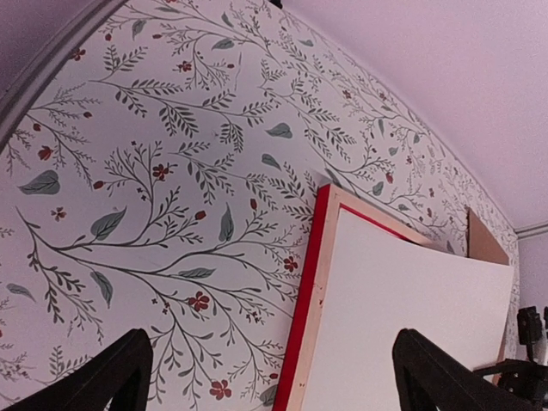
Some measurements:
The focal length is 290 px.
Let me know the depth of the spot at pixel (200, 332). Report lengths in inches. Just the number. 8.1
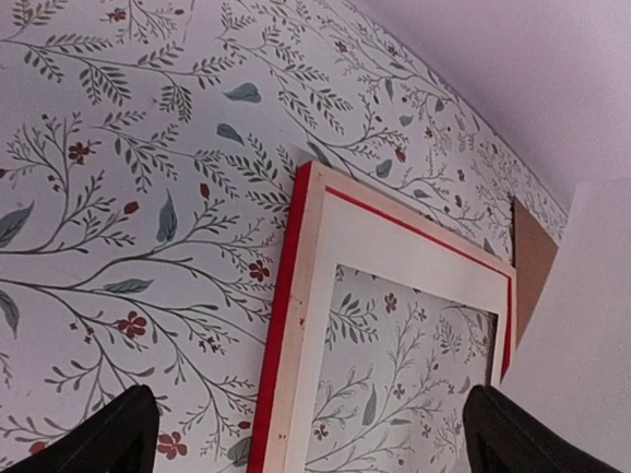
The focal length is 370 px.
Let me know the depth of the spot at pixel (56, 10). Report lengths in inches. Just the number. 7.2
